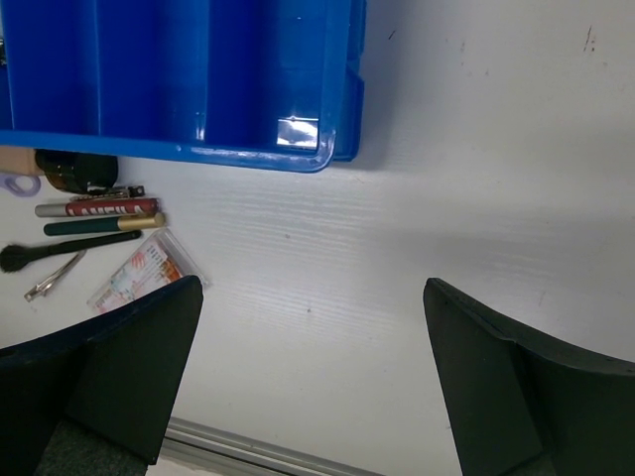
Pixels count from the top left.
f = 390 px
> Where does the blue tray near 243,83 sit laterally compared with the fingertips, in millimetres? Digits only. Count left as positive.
55
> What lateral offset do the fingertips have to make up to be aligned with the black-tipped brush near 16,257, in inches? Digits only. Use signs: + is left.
12.1
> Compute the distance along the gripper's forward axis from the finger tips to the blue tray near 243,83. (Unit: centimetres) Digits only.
17.9
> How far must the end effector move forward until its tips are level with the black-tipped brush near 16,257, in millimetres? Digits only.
149
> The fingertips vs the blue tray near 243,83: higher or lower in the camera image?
lower
